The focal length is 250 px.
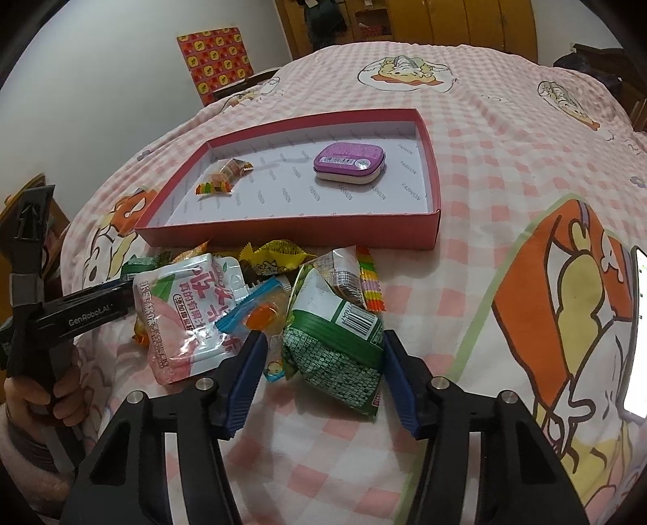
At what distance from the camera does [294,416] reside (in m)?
0.110

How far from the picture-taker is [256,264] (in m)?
0.148

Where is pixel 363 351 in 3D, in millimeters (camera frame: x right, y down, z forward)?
(16, 33, 98)

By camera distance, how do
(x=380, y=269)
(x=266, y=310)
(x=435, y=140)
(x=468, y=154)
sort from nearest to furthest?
(x=266, y=310) → (x=380, y=269) → (x=468, y=154) → (x=435, y=140)

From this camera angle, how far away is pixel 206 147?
0.288m

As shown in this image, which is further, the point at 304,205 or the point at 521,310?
the point at 304,205

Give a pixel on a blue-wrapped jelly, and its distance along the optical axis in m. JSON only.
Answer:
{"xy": [259, 311], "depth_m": 0.125}

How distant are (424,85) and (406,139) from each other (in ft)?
1.253

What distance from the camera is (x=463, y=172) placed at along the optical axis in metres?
0.179

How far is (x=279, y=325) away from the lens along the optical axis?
12.2 centimetres

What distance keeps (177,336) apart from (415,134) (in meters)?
0.277

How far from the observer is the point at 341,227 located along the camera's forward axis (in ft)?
0.478

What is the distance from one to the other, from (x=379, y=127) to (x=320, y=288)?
0.217 meters

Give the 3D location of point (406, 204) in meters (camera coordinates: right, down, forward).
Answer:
(0.061, -0.050, 0.173)

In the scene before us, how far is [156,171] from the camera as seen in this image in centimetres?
34.0

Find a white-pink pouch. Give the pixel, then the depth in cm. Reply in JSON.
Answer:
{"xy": [186, 318], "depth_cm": 12.2}

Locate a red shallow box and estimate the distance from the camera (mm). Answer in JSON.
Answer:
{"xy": [291, 234], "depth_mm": 159}

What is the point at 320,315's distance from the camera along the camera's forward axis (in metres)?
0.099

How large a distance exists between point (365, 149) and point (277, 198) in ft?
0.294

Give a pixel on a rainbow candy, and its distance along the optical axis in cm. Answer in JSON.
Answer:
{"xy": [214, 187], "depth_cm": 23.7}

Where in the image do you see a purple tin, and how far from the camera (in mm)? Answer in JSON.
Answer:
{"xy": [348, 161], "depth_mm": 189}

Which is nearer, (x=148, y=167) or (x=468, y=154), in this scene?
(x=468, y=154)
